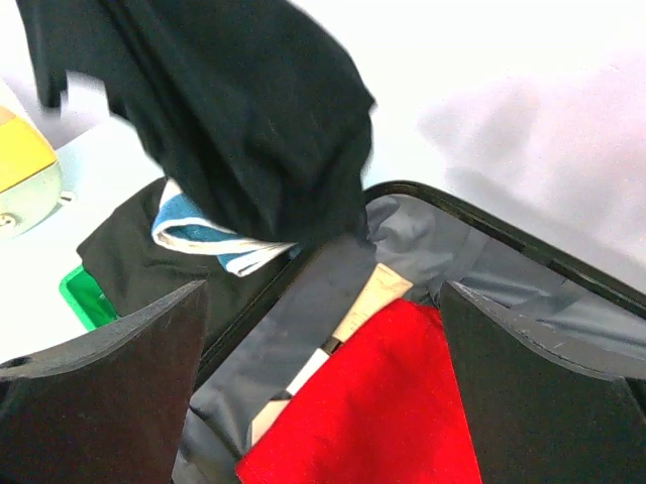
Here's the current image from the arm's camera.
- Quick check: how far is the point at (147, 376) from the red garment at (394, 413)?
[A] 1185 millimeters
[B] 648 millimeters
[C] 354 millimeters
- C
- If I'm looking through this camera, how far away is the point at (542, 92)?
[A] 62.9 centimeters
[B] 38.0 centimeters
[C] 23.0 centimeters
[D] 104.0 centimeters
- B
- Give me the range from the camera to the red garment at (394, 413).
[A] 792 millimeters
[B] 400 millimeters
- B
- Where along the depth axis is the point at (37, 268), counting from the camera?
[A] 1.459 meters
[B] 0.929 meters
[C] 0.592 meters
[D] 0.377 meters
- C
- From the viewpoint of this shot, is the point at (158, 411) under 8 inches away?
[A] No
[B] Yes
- B
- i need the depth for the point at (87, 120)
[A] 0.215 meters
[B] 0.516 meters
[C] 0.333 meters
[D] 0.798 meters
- D
